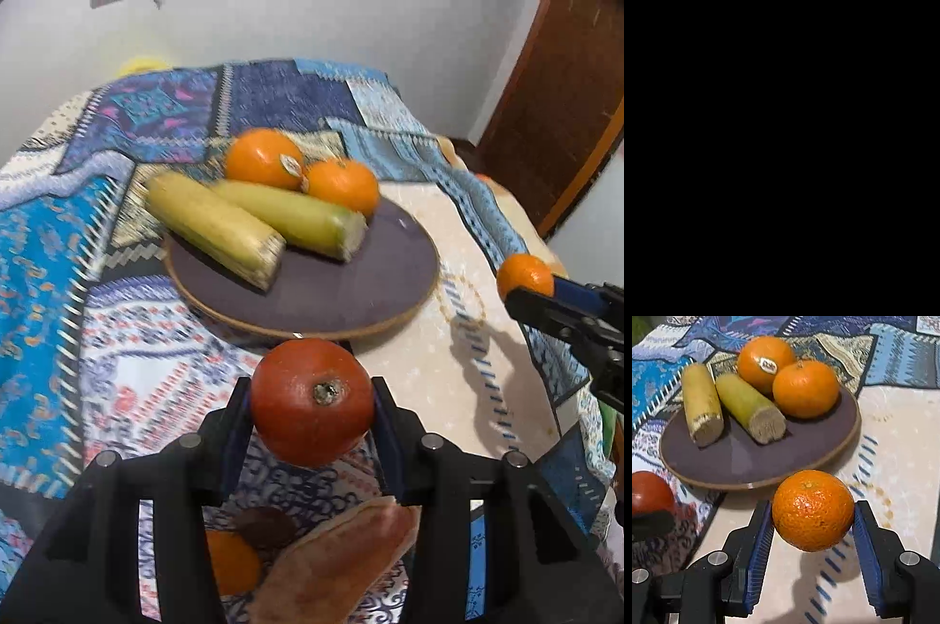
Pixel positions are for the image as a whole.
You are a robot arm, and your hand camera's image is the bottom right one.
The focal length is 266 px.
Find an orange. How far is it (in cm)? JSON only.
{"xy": [813, 510], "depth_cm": 10.7}
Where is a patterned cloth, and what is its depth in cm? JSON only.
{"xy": [904, 444], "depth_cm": 21.6}
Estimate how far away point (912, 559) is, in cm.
7.3
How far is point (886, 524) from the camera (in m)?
0.176
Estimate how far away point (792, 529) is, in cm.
10.7
